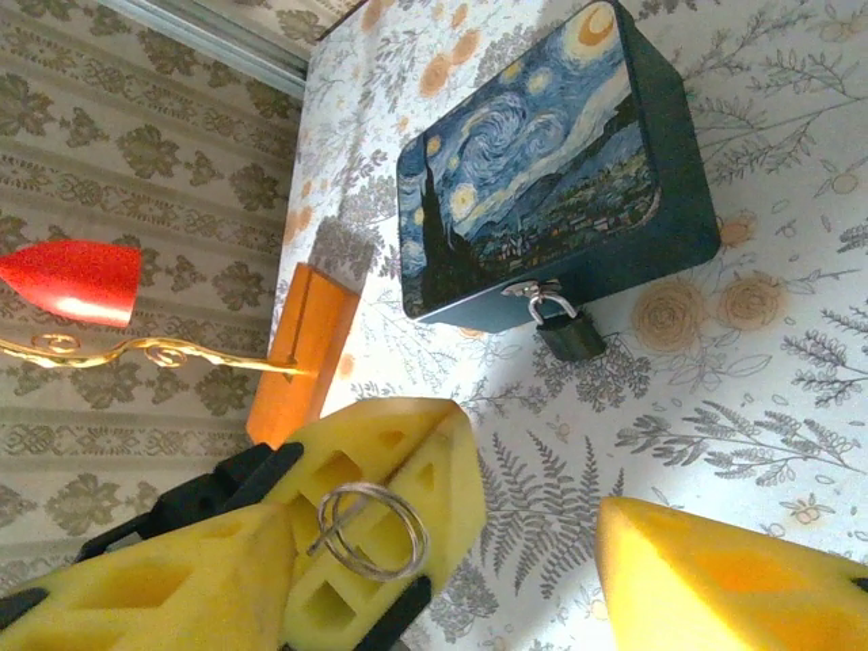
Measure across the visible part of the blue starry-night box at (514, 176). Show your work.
True size ≈ 18.2 cm
Edge pixels: (399, 215), (690, 119)
Size in pixels = √((690 - 399)² + (215 - 119)²) = 306 px
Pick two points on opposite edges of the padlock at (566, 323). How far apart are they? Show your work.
True size ≈ 2.8 cm
Edge pixels: (544, 339), (584, 312)
Size in pixels = √((584 - 544)² + (339 - 312)²) = 48 px
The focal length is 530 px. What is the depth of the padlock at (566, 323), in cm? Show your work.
Depth = focal length × true size / size in pixels = 530 × 2.8 / 48 = 30.9 cm
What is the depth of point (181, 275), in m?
0.674
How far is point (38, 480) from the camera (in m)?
0.568
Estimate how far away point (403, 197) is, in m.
0.362
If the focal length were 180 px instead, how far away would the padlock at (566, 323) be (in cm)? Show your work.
Depth = focal length × true size / size in pixels = 180 × 2.8 / 48 = 10.5 cm
